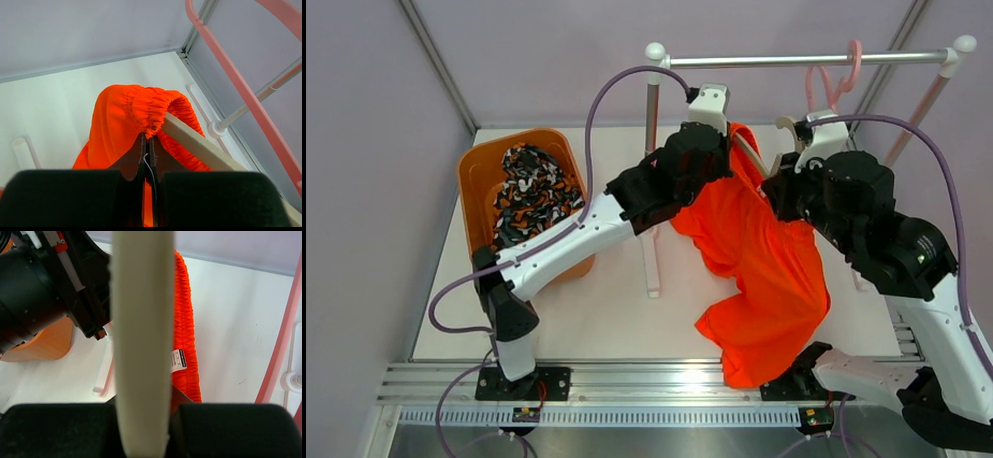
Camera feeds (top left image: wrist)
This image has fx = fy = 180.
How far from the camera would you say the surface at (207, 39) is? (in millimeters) It's 309 mm away.
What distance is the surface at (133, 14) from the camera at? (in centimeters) It's roughly 55.0 cm from the lens.
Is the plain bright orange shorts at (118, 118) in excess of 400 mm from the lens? Nope
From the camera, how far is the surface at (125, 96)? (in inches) Approximately 6.3 in.
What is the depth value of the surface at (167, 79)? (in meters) It's 0.677 m away.
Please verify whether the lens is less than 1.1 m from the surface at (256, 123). Yep
